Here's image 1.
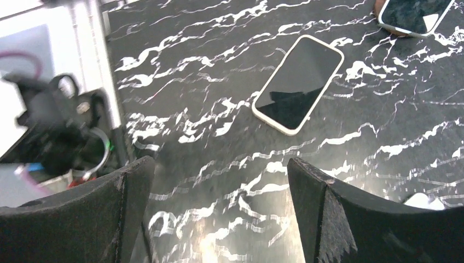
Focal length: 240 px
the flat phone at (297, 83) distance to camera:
0.35 meters
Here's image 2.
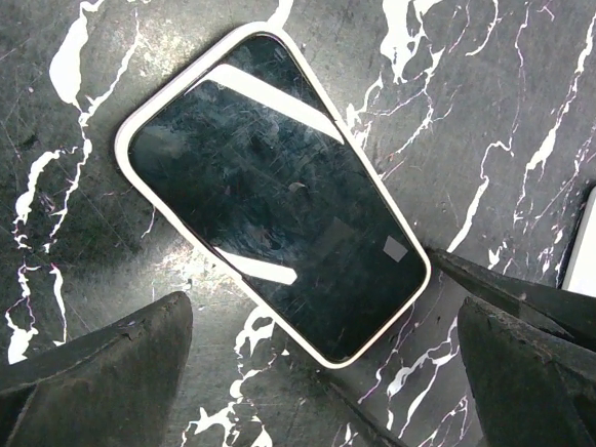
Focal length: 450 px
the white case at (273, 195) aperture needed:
0.08 meters
